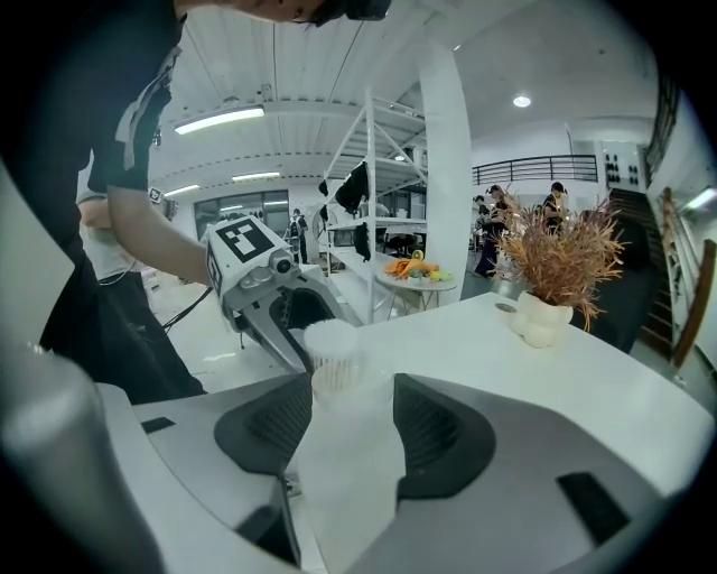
Am I right that the spot at (258, 315) is closer to the camera than the spot at (430, 228), or not?
yep

Which one is closer up, the spot at (445, 239) or the spot at (352, 283)?
the spot at (445, 239)

Pick the nearer of the spot at (436, 201) and the spot at (509, 312).
the spot at (509, 312)

How far from the camera would you say the spot at (277, 306) is? Roughly is fine. Don't use digits.
eighteen centimetres

